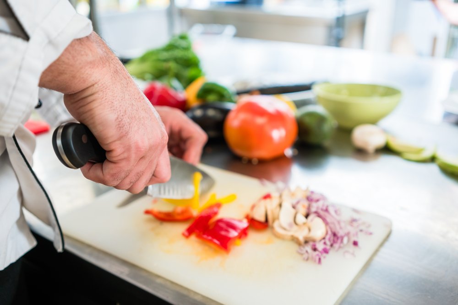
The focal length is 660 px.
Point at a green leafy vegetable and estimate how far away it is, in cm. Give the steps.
Pixel: (168, 62)
Edges: (126, 67), (198, 58)
Size in the image = √((198 − 126)² + (67 − 58)²) = 73 px
Physical size ≈ 16.8 cm
Depth = focal length × physical size / size in the image = 660 × 16.8 / 73 = 151.9 cm
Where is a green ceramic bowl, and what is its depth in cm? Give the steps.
Pixel: (357, 102)
Edges: (316, 98), (397, 104)
Size in the image = √((397 − 316)² + (104 − 98)²) = 81 px
Physical size ≈ 14.5 cm
Depth = focal length × physical size / size in the image = 660 × 14.5 / 81 = 118.1 cm
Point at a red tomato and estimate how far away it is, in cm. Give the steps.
Pixel: (260, 128)
Edges: (224, 131), (296, 124)
Size in the image = √((296 − 224)² + (131 − 124)²) = 72 px
Physical size ≈ 11.9 cm
Depth = focal length × physical size / size in the image = 660 × 11.9 / 72 = 109.1 cm
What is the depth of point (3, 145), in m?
0.77
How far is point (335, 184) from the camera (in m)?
1.00
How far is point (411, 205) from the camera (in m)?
0.94
